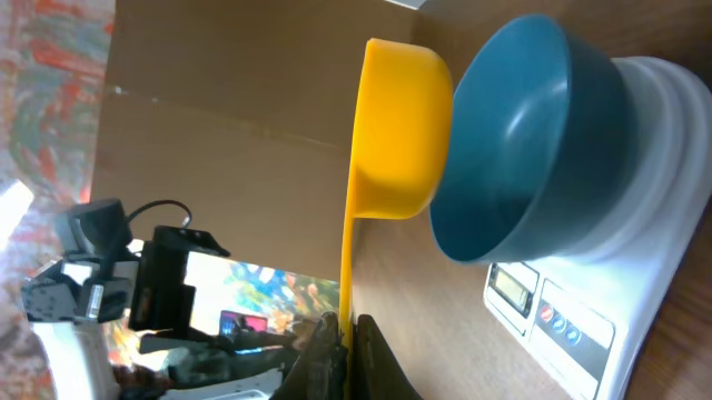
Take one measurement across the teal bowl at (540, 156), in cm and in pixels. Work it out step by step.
True span ≈ 12.8 cm
Edges: (514, 260), (565, 32)
Apparent span = √((565 - 514)² + (260 - 32)²) = 234 px
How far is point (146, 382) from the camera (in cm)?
57.4
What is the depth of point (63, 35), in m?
2.029
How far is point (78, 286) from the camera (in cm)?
43.5
